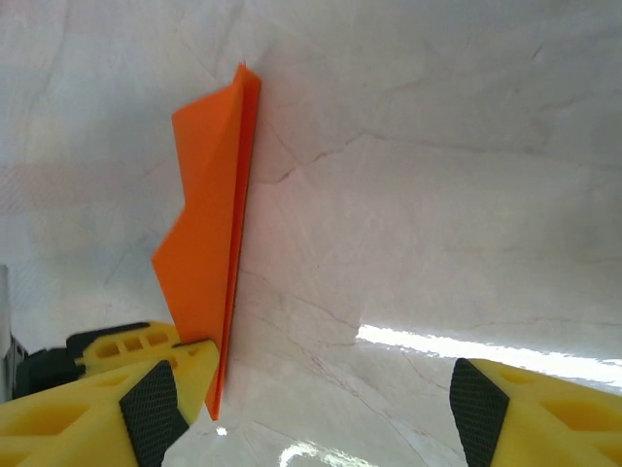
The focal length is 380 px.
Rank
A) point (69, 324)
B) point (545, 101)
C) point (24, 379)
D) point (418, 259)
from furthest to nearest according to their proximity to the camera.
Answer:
point (69, 324)
point (24, 379)
point (418, 259)
point (545, 101)

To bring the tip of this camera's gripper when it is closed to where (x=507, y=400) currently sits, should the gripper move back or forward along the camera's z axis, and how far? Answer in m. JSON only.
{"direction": "back", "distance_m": 0.024}

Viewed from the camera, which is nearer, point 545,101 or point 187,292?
point 545,101

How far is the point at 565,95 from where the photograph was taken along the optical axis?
10.7 centimetres

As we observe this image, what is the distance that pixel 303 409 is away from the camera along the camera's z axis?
0.658 ft

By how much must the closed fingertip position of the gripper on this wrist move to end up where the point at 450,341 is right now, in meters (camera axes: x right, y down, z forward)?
(0.052, 0.004, 0.049)

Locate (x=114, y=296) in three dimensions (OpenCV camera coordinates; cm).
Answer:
(-16.8, 5.3, 33.1)

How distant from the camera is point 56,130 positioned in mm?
347

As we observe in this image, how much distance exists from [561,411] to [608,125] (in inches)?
3.07

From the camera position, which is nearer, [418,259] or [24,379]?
[418,259]

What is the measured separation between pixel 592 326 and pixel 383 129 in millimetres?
93

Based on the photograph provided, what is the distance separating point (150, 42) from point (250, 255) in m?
0.145

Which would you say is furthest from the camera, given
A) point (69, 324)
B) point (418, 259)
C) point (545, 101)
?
point (69, 324)

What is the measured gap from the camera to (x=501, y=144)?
0.119m

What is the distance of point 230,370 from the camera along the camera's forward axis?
23.7 cm

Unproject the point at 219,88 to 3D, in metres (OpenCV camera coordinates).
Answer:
(-0.045, -0.076, 0.198)

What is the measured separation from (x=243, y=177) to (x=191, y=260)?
4.8 centimetres

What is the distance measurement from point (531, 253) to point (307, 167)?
9.4cm

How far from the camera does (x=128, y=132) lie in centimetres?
26.5

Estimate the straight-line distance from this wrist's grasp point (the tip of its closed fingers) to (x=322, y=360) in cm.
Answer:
9.7

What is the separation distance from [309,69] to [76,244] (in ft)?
1.033

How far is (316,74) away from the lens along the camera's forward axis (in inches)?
6.24

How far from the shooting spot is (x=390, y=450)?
0.169 m

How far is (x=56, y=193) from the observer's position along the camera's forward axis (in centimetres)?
37.5

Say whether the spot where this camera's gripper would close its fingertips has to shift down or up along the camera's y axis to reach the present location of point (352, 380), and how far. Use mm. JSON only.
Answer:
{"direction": "down", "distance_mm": 32}

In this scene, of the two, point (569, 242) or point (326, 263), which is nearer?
point (569, 242)

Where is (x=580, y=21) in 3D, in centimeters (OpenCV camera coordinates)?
(7.4, -5.7, 10.2)
